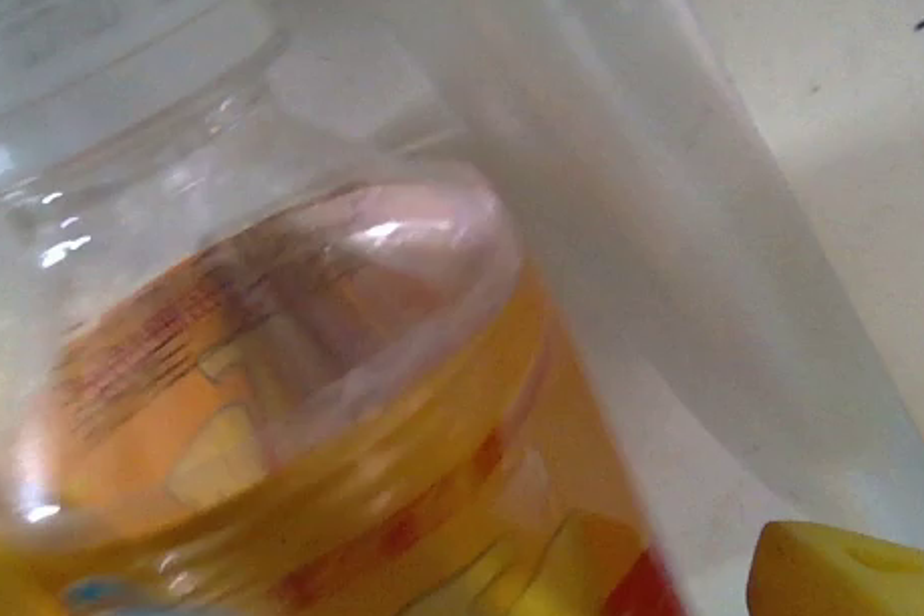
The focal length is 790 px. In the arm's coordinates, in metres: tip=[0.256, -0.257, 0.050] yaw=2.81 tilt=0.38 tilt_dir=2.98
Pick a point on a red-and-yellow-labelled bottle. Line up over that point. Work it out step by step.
Red-and-yellow-labelled bottle: pixel (331, 508)
Where the gripper would land: (329, 423)
Offset right in the picture ≈ -0.016 m
Offset up in the picture ≈ 0.031 m, after correcting for the viewing angle (in raw pixels, the point is below the landing spot)
Picture right, in the arm's axes = (cos(yaw), sin(yaw)) = (cos(2.81), sin(2.81)) = (-0.946, 0.326)
Picture up, in the arm's axes = (-sin(yaw), cos(yaw)) = (-0.326, -0.946)
Move = offset right × picture right + offset up × picture up = -0.016 × (-0.946, 0.326) + 0.031 × (-0.326, -0.946) = (0.005, -0.035) m
Target = tip + move = (0.256, -0.257) + (0.005, -0.035) = (0.261, -0.292) m
Distance to move = √(0.005² + (-0.035)²) = 0.035 m
Already lined up (within 0.02 m)? 0.035 ≥ 0.02, so no
